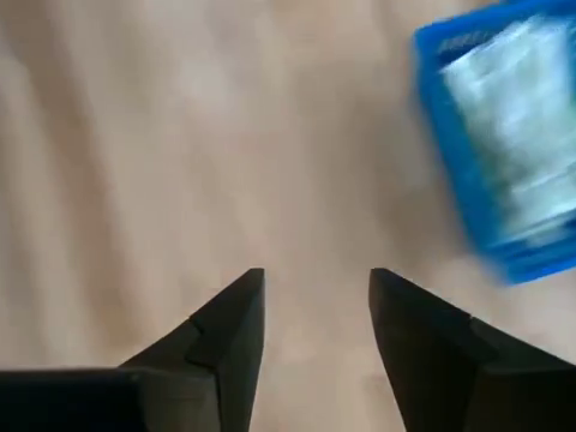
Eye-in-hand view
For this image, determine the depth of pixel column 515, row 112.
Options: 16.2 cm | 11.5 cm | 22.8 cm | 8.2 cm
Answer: 22.8 cm
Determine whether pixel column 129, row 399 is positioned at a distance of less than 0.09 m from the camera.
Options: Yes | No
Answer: Yes
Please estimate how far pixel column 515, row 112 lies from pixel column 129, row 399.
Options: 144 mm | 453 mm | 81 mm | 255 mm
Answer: 255 mm
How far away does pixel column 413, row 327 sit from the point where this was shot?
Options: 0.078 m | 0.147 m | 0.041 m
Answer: 0.078 m
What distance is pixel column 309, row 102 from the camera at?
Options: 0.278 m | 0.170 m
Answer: 0.278 m
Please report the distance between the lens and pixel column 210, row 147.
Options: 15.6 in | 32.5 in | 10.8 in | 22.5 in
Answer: 10.8 in
